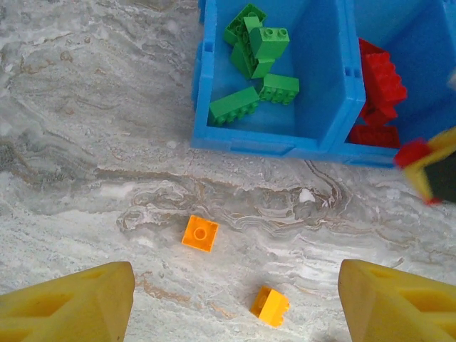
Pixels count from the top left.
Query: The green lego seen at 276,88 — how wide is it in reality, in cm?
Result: 3 centimetres
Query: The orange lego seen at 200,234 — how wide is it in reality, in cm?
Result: 3 centimetres
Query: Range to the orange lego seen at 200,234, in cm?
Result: 30 centimetres
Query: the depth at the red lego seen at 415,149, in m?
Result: 0.29 metres
